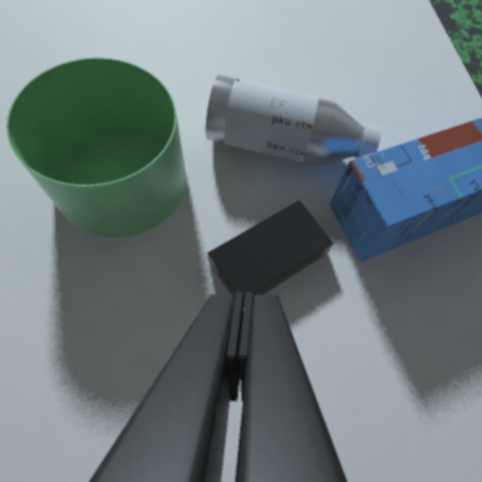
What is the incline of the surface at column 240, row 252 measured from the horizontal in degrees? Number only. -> 0
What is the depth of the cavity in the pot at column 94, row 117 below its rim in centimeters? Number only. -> 7.3
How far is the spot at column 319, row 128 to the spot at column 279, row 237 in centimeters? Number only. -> 9.0
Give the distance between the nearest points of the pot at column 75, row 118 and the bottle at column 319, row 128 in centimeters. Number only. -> 2.2
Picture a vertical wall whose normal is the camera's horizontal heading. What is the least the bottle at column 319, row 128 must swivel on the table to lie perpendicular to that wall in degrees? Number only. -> 80
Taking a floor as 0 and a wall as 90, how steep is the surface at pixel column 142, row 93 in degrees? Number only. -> 90
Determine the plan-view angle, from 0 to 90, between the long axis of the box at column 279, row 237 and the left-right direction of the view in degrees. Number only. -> 33
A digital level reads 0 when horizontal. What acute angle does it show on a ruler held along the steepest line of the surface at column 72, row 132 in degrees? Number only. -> 90
